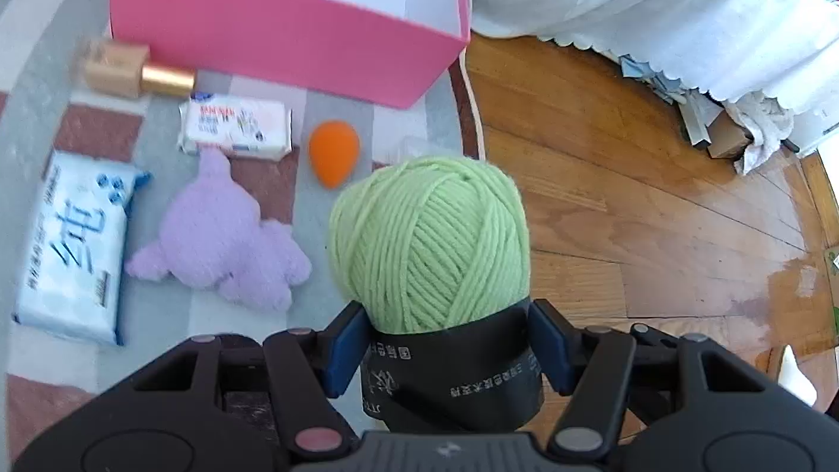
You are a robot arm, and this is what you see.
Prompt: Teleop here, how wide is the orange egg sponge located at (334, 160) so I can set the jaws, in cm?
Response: Around 4.1cm, I'd say.

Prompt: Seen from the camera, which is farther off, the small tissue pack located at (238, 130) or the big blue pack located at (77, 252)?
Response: I think the small tissue pack.

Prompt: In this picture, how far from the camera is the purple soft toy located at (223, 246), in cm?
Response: I'd say 24.8cm.

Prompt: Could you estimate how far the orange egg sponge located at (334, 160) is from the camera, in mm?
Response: Somewhere near 325mm.

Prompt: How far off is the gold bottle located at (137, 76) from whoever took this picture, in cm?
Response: Around 26.0cm.

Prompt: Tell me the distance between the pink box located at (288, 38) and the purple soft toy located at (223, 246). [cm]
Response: About 16.2cm, straight-line.

